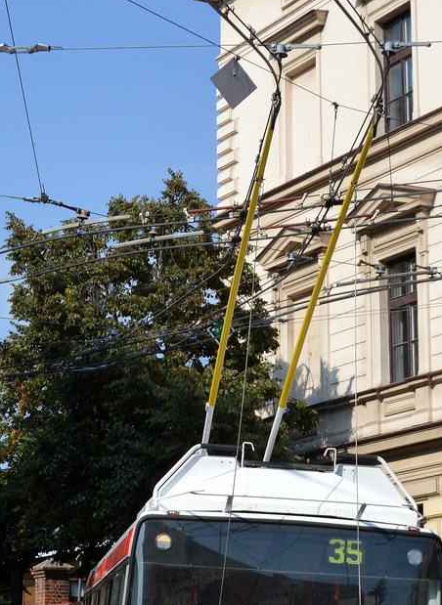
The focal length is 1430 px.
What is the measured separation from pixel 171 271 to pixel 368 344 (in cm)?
389

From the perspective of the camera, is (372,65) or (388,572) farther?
(372,65)

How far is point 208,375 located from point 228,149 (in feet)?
28.1

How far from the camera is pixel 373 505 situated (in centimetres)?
1034

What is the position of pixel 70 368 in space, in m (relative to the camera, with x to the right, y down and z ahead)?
(-2.32, 1.03, 22.23)

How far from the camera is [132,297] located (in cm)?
2340

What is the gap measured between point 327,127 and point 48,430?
324 inches

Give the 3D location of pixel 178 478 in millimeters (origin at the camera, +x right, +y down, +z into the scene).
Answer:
(-315, 1299, 10546)

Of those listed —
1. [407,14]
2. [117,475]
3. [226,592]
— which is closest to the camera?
[226,592]

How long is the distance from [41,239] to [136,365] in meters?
4.83

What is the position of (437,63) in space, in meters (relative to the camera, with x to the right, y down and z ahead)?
(3.60, -3.97, 24.11)

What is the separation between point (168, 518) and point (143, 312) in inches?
530

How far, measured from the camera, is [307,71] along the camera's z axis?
1099 inches

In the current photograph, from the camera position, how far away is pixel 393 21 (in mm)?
25828

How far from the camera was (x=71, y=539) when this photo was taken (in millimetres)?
23207

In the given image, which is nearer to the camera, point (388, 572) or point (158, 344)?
point (388, 572)

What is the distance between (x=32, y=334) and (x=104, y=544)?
3624mm

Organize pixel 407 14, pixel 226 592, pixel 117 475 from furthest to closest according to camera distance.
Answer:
pixel 407 14
pixel 117 475
pixel 226 592

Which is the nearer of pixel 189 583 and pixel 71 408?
pixel 189 583

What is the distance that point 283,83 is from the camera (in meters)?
28.2

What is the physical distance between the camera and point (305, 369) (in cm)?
2679

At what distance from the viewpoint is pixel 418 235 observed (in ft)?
79.5

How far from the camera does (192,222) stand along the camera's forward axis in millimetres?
20116
